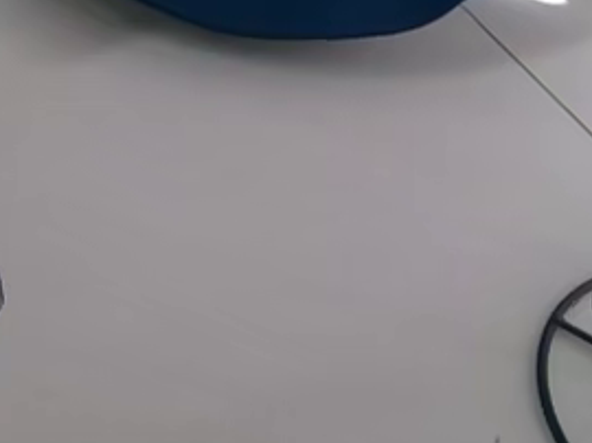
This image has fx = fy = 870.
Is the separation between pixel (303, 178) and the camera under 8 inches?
No.
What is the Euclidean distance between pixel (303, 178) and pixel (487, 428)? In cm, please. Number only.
12.5
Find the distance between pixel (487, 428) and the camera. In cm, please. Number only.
31.2
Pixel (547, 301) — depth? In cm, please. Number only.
35.3
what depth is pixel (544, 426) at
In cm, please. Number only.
31.8
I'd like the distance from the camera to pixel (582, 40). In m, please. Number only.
0.468
